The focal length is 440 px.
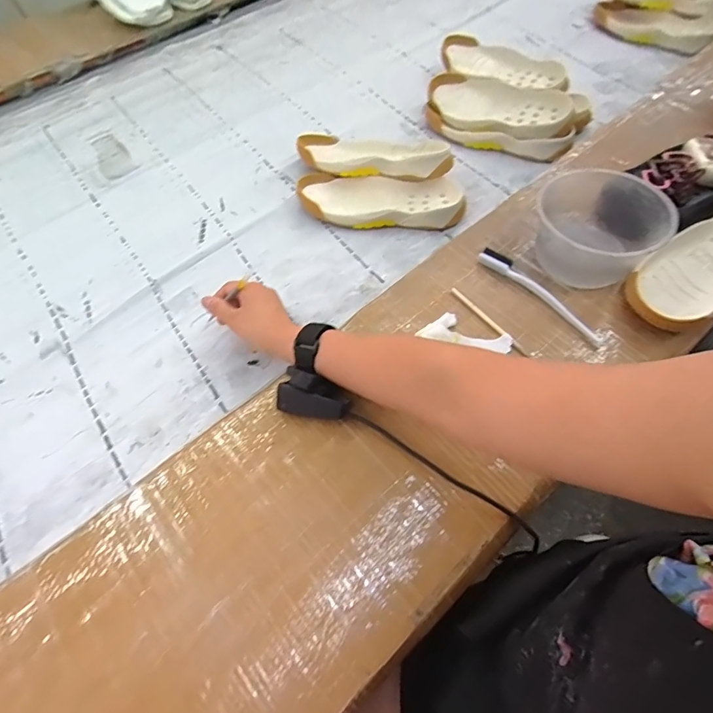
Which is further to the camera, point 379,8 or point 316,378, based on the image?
point 379,8

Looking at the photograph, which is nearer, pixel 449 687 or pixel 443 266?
pixel 449 687

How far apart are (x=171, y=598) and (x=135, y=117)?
0.814 m

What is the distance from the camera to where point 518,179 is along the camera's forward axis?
67.8cm

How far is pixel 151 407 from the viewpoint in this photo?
1.627ft

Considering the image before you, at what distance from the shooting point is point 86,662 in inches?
13.72

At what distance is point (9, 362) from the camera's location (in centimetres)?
54.5

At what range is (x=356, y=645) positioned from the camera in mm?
344

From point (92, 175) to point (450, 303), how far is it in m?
0.627

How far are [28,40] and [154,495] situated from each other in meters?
1.051

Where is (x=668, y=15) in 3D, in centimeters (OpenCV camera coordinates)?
(61.6, -67.2, 86.0)

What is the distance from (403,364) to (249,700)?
281 millimetres

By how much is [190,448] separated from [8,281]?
0.415 m

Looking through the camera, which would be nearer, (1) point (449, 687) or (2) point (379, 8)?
(1) point (449, 687)

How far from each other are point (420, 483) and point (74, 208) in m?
0.668

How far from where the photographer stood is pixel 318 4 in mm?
1013

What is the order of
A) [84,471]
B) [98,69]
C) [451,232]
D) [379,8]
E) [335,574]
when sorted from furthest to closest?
[379,8] → [98,69] → [451,232] → [84,471] → [335,574]

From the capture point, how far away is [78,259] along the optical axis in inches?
24.41

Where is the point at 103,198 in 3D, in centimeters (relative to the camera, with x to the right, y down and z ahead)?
(-39.7, -24.8, 68.5)

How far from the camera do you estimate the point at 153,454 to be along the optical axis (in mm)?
465

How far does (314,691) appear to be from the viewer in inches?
13.05

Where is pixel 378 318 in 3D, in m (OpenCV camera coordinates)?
(0.025, -0.043, 0.498)

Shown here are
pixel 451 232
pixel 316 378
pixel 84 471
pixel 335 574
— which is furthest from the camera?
pixel 451 232
